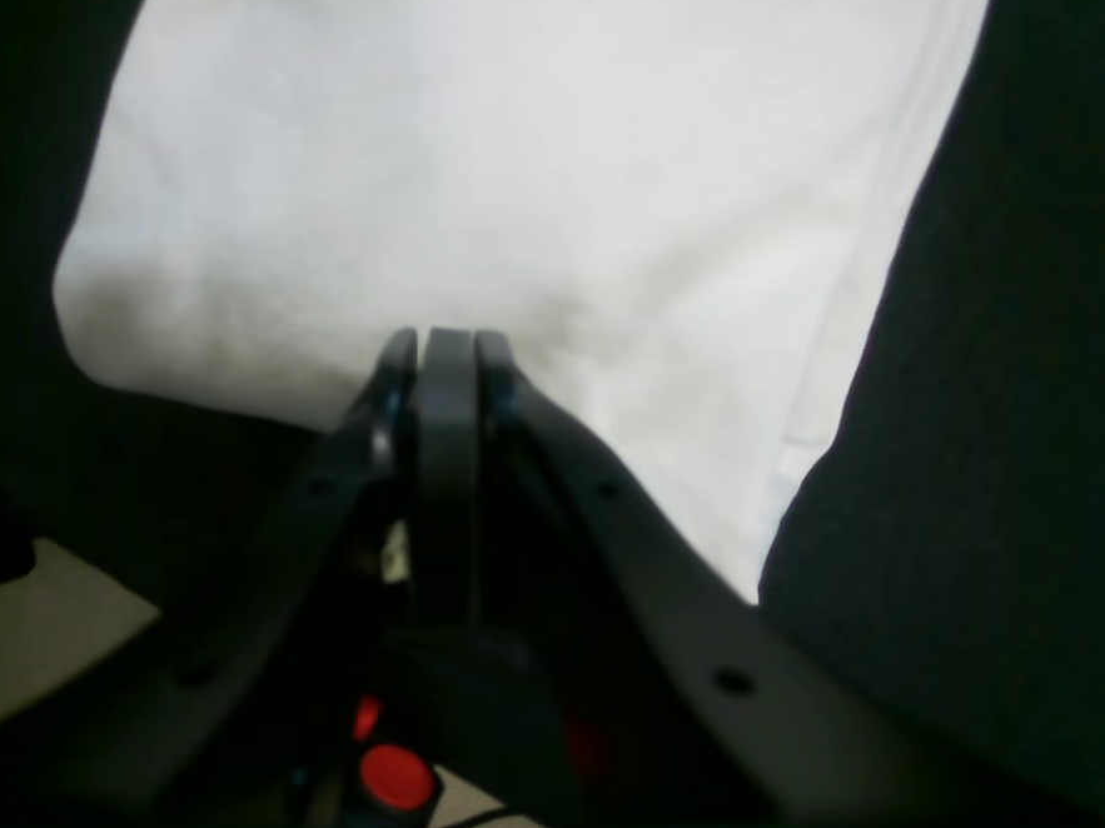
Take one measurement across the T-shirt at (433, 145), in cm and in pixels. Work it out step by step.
Actual span ~ 21.9 cm
Edge pixels: (129, 43), (880, 296)
Span in pixels = sqrt((880 - 129)**2 + (296 - 43)**2) = 792 px
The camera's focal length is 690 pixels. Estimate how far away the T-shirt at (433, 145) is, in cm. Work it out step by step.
Depth = focal length * actual span / span in pixels = 690 * 21.9 / 792 = 19.1 cm
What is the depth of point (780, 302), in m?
0.171
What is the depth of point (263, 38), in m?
0.194
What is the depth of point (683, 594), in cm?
6.6
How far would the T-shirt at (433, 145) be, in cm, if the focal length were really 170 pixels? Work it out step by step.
Depth = focal length * actual span / span in pixels = 170 * 21.9 / 792 = 4.7 cm
